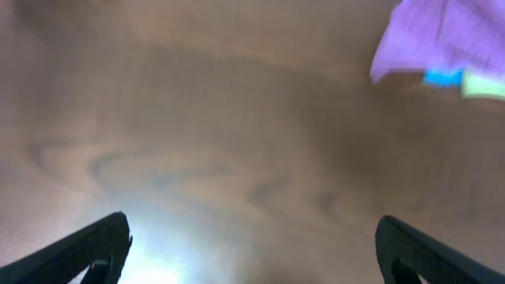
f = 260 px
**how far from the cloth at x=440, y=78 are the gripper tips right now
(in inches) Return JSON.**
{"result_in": 17.7}

